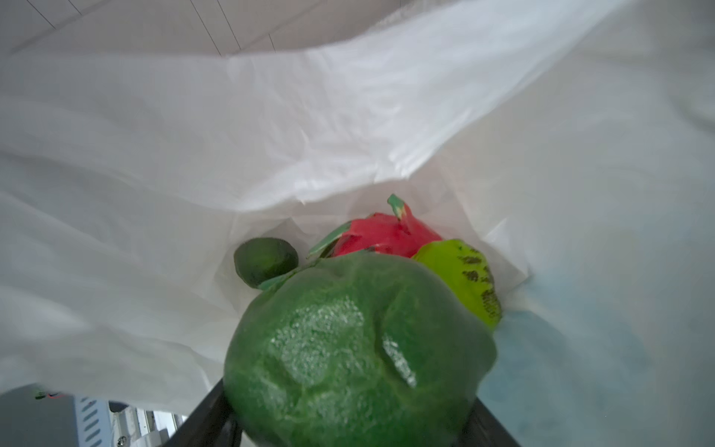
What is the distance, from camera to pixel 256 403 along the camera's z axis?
6.5 centimetres

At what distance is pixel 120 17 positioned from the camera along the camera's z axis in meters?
0.371

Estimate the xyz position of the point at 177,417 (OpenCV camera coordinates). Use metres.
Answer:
(-0.193, 0.192, 0.287)

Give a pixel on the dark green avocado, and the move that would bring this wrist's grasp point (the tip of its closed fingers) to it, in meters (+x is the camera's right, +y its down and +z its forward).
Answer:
(355, 348), offset (0.003, -0.024, -0.031)

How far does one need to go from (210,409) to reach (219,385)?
0.010 metres

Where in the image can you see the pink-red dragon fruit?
[383,236]

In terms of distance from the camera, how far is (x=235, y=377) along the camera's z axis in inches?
2.78

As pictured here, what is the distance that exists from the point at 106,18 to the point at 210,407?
0.548m

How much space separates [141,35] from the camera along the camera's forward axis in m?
0.396

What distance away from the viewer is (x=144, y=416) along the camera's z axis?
0.290 meters

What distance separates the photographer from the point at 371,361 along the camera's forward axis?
0.062m

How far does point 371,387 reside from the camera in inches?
2.38

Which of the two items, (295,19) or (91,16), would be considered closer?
(91,16)

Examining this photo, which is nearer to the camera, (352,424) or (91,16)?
(352,424)

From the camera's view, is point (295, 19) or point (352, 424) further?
point (295, 19)

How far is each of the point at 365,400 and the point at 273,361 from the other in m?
0.026

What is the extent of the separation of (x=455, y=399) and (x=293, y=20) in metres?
0.643

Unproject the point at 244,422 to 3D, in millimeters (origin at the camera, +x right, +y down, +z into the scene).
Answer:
(-27, 46, 67)

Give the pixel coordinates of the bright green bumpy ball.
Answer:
[460,278]

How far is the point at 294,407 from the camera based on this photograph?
0.206 feet
